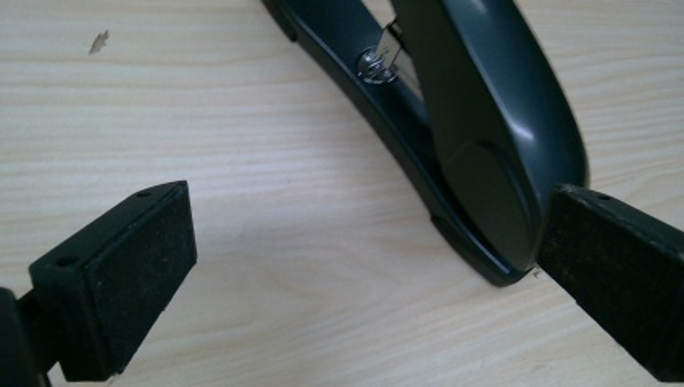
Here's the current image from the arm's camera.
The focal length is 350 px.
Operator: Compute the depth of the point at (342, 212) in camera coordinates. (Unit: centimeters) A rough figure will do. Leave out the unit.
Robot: 18
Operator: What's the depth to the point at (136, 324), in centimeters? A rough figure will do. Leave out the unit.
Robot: 7
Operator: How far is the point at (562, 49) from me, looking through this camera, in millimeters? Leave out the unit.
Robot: 259
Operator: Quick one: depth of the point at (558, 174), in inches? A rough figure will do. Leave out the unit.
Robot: 5
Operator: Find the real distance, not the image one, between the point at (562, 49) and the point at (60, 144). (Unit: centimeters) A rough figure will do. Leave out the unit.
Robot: 32
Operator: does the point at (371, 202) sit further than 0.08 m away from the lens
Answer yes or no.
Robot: yes
